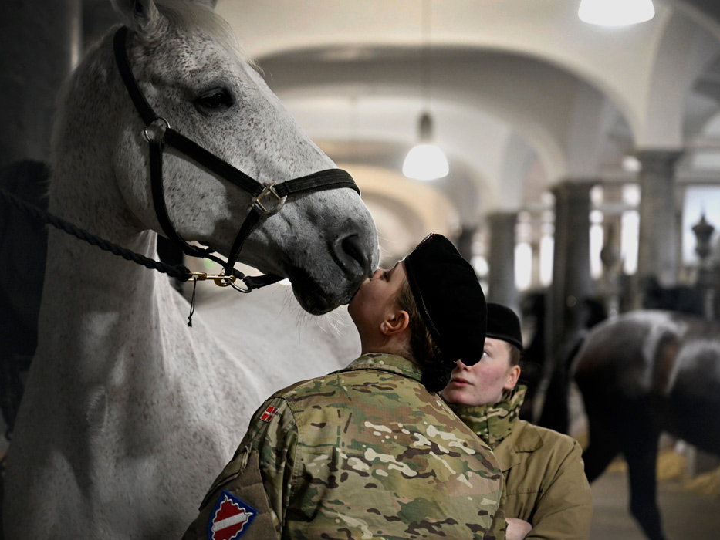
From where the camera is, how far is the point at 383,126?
18072 mm

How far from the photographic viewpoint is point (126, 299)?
5.94 ft

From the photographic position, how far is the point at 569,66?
35.4 feet

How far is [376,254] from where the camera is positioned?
1709 mm

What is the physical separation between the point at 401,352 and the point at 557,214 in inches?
495

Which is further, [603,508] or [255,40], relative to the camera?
[255,40]

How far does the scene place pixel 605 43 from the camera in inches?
413

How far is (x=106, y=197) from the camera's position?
5.93ft

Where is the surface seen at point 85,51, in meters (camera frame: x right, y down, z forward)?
(-0.69, -0.55, 1.93)

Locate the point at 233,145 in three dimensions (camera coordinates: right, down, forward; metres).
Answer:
(-0.28, -0.28, 1.71)

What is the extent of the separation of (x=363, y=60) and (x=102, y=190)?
11499mm

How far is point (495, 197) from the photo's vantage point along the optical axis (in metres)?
18.1

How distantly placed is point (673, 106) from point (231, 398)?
31.7ft

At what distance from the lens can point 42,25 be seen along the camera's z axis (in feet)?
11.1

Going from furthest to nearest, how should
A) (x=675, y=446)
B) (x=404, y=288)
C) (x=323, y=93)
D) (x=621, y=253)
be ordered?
(x=621, y=253), (x=323, y=93), (x=675, y=446), (x=404, y=288)

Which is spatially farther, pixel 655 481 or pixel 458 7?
pixel 458 7

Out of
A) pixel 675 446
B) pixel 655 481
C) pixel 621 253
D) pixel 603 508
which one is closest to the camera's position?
pixel 655 481

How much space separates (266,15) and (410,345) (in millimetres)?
8962

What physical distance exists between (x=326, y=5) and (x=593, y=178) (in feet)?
19.3

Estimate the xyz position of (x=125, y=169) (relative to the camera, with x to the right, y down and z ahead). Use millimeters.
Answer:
(-530, -227, 1740)

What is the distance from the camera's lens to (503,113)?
543 inches

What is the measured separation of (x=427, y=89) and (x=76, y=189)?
480 inches
